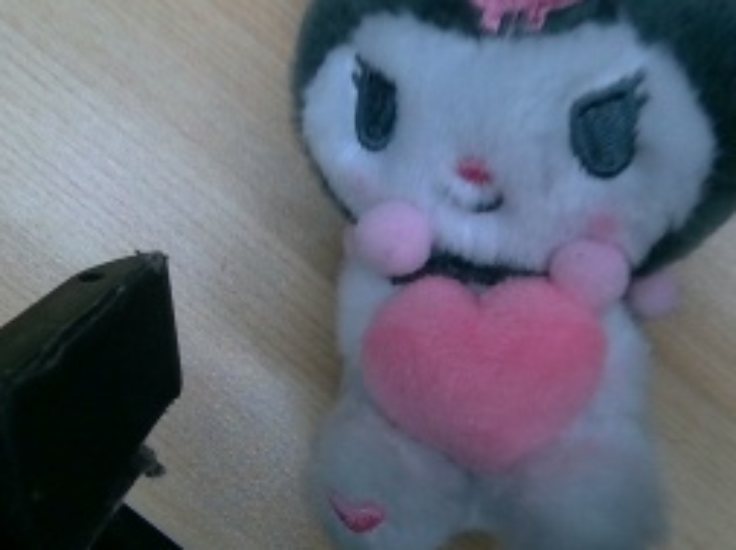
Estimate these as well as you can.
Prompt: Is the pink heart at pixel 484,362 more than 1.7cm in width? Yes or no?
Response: Yes.

